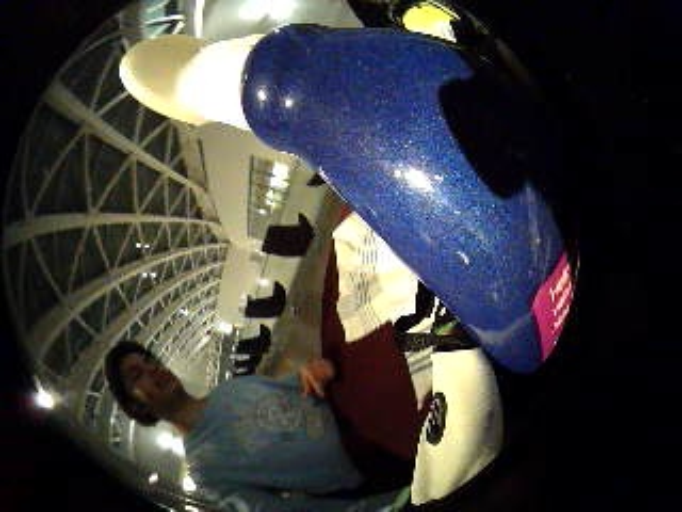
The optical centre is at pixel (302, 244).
> What's the distance to the point at (403,297) from the camera position?
Around 216 millimetres.
> What's the distance to the point at (335,372) from the camera position?
Around 328 millimetres.
> What's the distance to the point at (310,389) from the camera position?
Around 299 millimetres.
